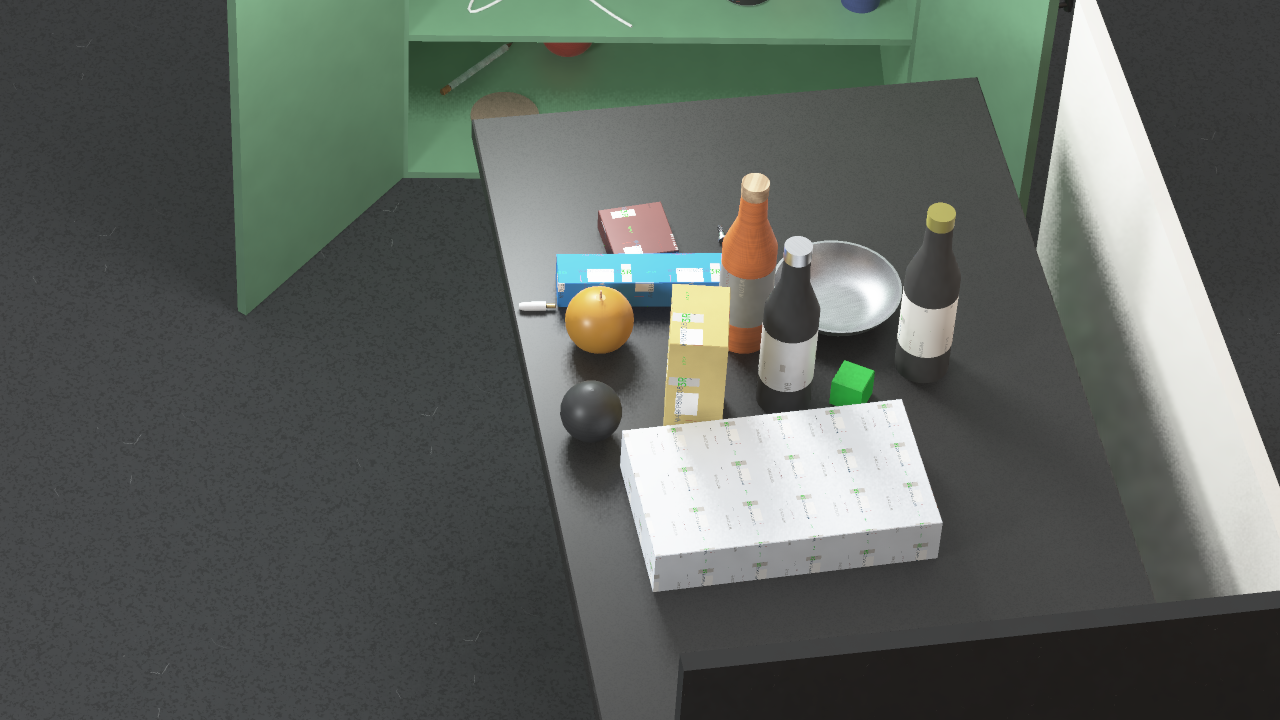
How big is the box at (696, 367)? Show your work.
Actual span ≈ 14.6 cm
Edge pixels: (692, 422), (702, 286)
Span in the image = √((702 − 692)² + (422 − 286)²) = 136 px
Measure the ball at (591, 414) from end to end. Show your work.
Actual span ≈ 6.6 cm
Edge pixels: (591, 380), (591, 442)
Span in the image = 442 − 380 = 62 px
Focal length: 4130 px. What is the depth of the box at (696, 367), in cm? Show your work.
Depth = focal length × actual span ÷ span in the image = 4130 × 14.6 ÷ 136 = 443.4 cm
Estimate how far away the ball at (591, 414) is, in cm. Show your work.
Depth = focal length × actual span ÷ span in the image = 4130 × 6.6 ÷ 62 = 439.6 cm
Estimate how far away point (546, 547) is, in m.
5.174
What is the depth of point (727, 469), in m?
4.345
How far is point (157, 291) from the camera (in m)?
5.457
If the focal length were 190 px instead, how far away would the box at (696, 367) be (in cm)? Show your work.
Depth = focal length × actual span ÷ span in the image = 190 × 14.6 ÷ 136 = 20.4 cm
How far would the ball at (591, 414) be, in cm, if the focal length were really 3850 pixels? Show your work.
Depth = focal length × actual span ÷ span in the image = 3850 × 6.6 ÷ 62 = 409.8 cm
